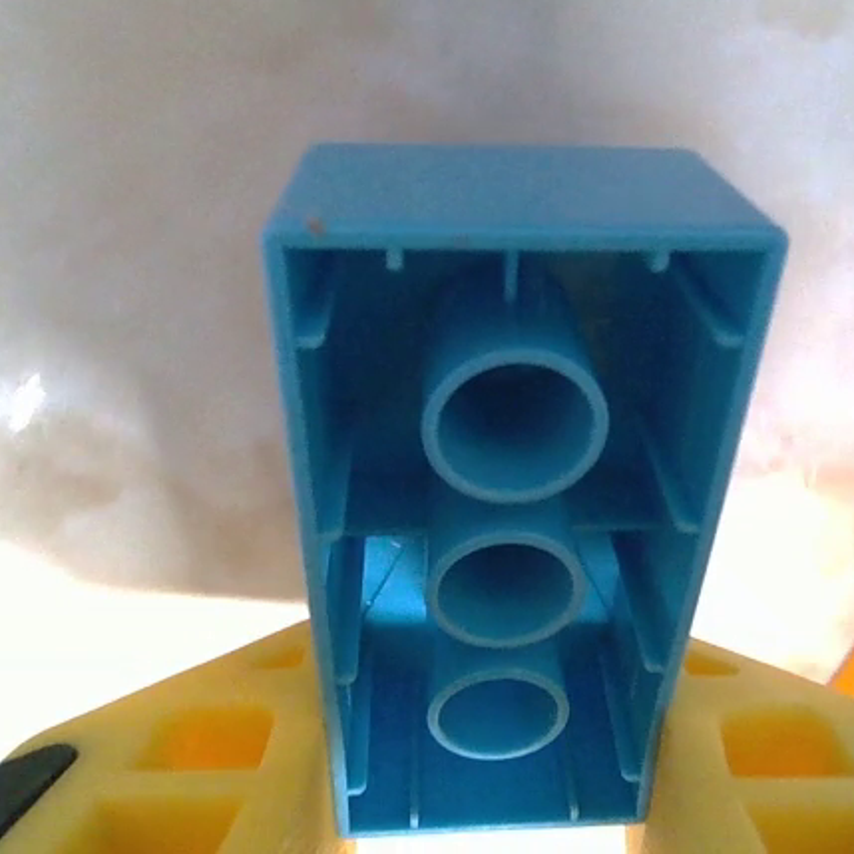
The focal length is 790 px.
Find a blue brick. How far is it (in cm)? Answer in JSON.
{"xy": [522, 331], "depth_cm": 5.4}
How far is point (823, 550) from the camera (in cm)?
11.1
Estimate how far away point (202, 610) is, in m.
0.099
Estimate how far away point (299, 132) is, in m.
0.073
